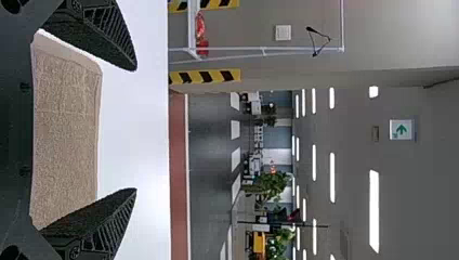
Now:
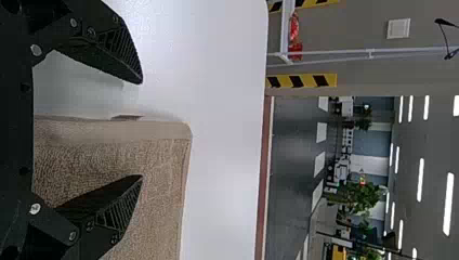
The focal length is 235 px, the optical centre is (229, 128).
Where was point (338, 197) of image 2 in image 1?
[254, 188]
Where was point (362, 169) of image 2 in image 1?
[272, 161]
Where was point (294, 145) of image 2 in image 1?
[211, 142]
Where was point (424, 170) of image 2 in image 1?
[316, 154]
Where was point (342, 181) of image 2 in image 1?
[257, 173]
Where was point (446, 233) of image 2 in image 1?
[332, 201]
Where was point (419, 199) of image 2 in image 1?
[314, 179]
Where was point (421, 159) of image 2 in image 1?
[313, 145]
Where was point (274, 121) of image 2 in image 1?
[189, 120]
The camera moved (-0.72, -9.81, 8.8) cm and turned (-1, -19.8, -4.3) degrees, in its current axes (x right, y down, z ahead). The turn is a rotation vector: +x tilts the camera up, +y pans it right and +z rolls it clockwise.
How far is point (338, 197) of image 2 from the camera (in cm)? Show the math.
In image 1: (254, 188)
Lens distortion: small
With the camera's turn undone = (254, 188) rotated by (1, 19.8, 4.3) degrees = (337, 195)
Parallax in y = 195 - 197 = -2 px, too small to triangulate
Estimated depth ~ 783.2 cm
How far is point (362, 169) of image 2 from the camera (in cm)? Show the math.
In image 1: (272, 161)
Lens distortion: small
With the camera's turn undone = (272, 161) rotated by (1, 19.8, 4.3) degrees = (362, 168)
Parallax in y = 168 - 169 = -1 px, too small to triangulate
Estimated depth ~ 1209.3 cm
